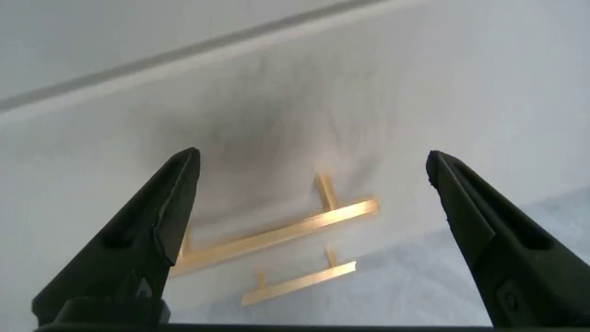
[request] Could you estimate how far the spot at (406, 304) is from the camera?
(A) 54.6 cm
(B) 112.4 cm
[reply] (A) 54.6 cm
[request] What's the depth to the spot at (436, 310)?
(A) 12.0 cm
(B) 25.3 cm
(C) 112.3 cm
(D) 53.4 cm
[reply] (D) 53.4 cm
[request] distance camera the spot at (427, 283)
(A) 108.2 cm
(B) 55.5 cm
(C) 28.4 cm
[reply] (B) 55.5 cm
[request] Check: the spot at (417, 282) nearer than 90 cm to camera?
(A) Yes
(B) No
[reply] (A) Yes
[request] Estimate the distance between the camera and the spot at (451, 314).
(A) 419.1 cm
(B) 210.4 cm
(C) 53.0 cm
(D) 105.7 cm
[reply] (C) 53.0 cm
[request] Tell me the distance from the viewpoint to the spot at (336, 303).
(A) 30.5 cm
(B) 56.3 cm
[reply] (B) 56.3 cm
